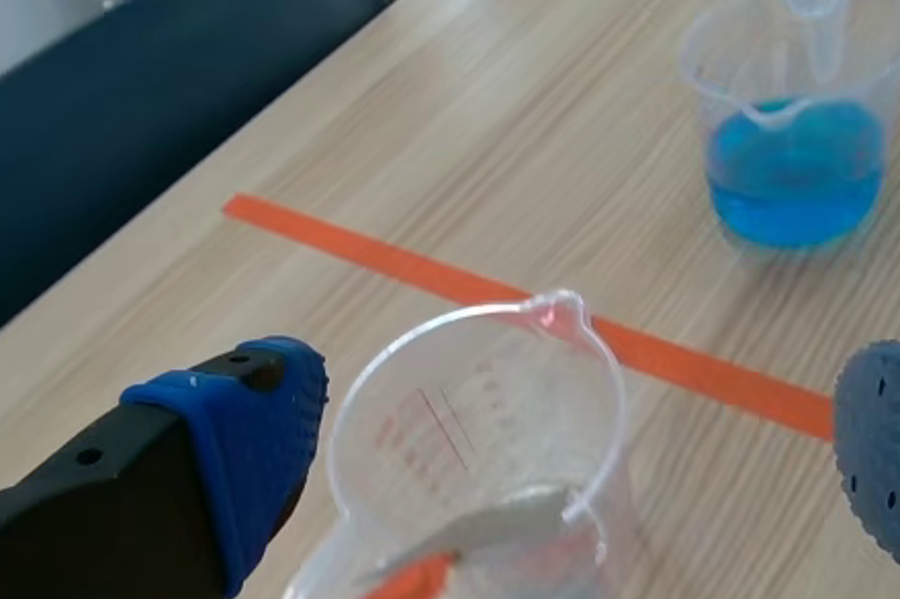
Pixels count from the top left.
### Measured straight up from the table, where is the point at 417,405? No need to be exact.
7 centimetres.

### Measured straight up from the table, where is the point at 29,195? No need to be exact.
2 centimetres.

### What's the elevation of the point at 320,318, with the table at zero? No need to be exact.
0 centimetres.

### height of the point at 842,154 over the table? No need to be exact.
5 centimetres.

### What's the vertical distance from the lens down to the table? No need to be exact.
27 centimetres.

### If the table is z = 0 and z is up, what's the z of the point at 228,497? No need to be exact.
19 centimetres.

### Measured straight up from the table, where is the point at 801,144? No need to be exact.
6 centimetres.

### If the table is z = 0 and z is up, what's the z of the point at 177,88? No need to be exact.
2 centimetres.

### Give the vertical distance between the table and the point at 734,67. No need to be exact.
6 centimetres.

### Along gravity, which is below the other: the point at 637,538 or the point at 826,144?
The point at 637,538.

